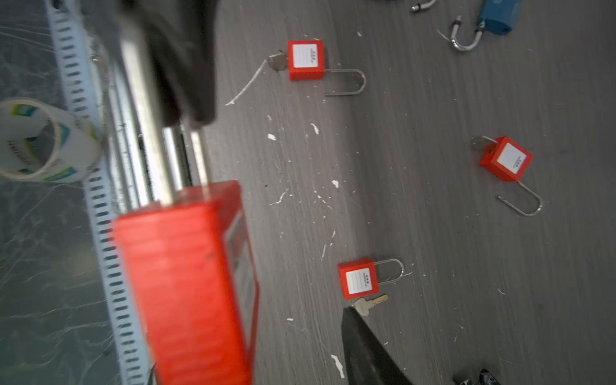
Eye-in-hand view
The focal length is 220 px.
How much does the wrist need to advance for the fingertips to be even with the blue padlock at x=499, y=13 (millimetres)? 285 millimetres.
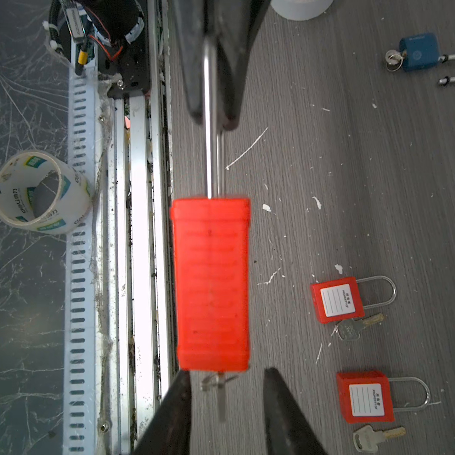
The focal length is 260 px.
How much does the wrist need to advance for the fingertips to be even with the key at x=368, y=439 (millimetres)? 83 millimetres.
